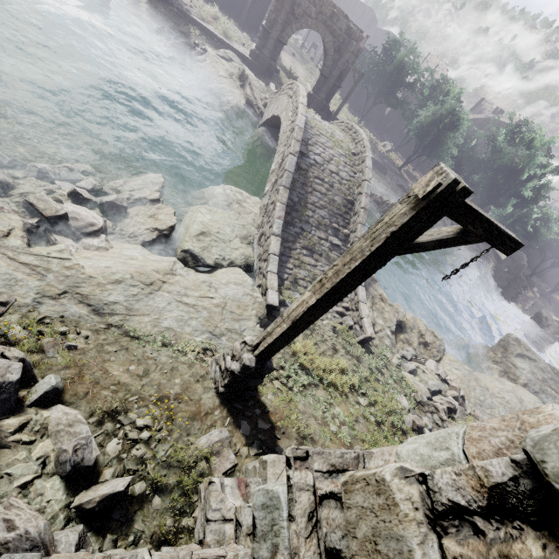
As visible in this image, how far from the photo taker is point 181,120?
15492 mm

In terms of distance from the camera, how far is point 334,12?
21000 millimetres

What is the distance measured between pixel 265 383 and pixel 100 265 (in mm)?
4269

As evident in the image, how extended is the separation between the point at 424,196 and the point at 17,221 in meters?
7.26

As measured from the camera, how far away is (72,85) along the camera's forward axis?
12164mm

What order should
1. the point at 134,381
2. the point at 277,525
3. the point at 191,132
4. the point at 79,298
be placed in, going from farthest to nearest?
the point at 191,132, the point at 79,298, the point at 134,381, the point at 277,525

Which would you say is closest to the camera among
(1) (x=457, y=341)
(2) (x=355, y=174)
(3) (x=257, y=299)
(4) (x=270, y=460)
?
(4) (x=270, y=460)

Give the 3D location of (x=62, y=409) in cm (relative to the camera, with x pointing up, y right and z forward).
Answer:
(-158, -264, 340)

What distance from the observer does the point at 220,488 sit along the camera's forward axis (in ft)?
11.0

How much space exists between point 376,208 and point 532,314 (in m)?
38.2

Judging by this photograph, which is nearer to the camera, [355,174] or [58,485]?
[58,485]

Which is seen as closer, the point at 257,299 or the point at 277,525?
the point at 277,525

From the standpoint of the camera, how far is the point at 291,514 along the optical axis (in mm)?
2049

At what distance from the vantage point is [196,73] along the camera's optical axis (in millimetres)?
18594

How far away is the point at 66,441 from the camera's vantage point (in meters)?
3.18

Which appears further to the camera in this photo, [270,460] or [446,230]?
[270,460]

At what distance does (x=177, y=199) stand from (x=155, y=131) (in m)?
5.31

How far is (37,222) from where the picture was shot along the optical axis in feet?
20.1

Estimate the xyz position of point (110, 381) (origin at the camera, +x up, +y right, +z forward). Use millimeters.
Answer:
(-1496, -2485, 4109)

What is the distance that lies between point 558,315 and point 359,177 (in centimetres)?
5959

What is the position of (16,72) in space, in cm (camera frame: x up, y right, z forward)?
(775, -989, 1049)

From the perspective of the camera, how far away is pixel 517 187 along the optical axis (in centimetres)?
3303

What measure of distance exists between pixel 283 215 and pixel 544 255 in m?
56.1
